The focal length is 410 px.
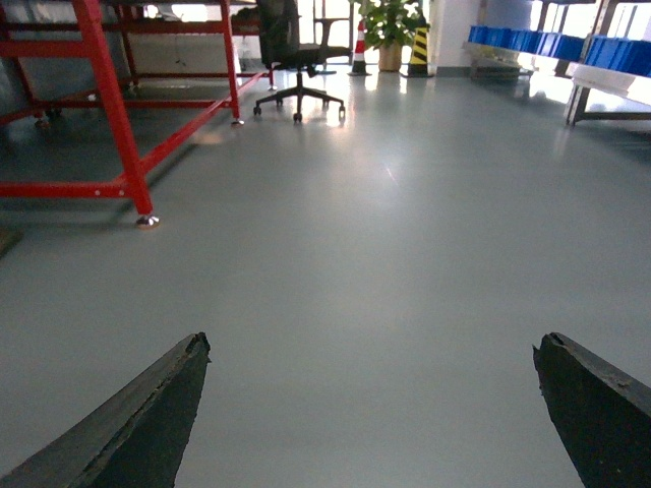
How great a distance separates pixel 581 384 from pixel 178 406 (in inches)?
3.28

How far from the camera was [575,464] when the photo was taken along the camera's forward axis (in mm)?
87

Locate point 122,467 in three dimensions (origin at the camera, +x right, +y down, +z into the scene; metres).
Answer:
(-0.036, 0.037, 0.070)

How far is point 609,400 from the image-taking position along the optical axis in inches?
2.93

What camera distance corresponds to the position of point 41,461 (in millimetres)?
64

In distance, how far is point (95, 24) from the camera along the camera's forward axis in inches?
43.26

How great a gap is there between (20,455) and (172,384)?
0.864 meters

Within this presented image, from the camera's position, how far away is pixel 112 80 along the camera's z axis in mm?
1193

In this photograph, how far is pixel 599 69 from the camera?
224.3 centimetres

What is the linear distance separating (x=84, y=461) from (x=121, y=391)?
17 mm

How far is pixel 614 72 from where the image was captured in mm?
2127

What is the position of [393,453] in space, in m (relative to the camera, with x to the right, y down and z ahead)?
(0.106, 0.351, 0.711)

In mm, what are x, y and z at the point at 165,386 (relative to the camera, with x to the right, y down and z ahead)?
(-33, 27, 81)

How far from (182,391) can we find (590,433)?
0.084m

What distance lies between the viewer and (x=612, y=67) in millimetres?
2163

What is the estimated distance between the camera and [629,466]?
2.82 inches
